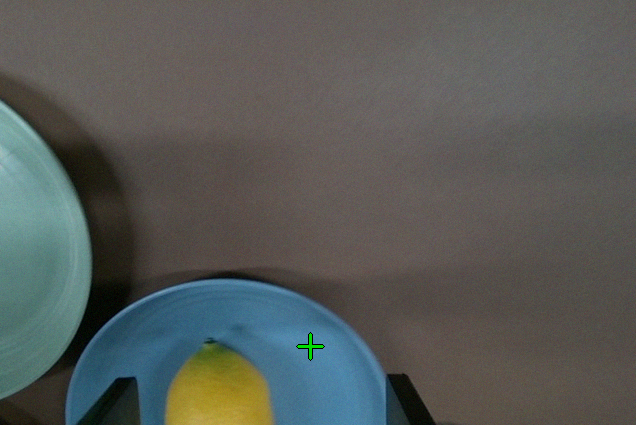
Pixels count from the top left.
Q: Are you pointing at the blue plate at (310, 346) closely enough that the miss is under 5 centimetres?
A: yes
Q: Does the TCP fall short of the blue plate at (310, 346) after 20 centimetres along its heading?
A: no
